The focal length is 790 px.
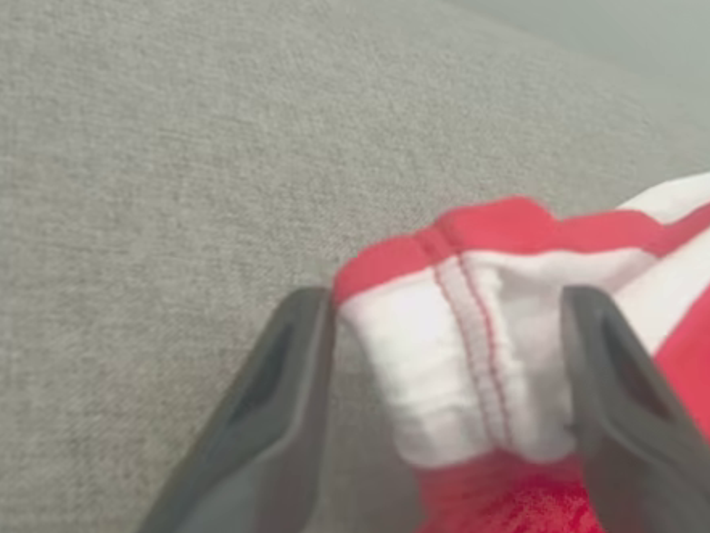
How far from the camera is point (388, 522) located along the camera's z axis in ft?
0.42

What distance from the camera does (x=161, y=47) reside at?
188 mm

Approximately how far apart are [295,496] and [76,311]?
0.206ft

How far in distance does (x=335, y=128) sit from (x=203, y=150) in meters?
0.04

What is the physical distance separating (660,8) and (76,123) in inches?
25.01

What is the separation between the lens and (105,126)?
16.1 centimetres

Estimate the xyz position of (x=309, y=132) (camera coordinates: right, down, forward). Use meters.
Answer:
(-0.010, -0.032, 0.189)

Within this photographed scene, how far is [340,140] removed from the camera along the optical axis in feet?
0.63

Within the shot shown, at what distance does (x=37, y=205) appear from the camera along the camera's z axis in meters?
0.14

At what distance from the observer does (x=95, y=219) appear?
144mm

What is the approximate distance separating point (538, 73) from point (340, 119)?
0.11m

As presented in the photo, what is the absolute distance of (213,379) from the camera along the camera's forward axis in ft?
0.43

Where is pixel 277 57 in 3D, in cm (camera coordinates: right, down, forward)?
(-1.9, -5.4, 20.9)

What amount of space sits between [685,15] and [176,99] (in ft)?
2.07

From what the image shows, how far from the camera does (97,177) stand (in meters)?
0.15

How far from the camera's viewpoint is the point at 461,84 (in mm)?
244

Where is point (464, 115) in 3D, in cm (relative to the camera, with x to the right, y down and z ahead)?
(3.3, -4.5, 23.0)
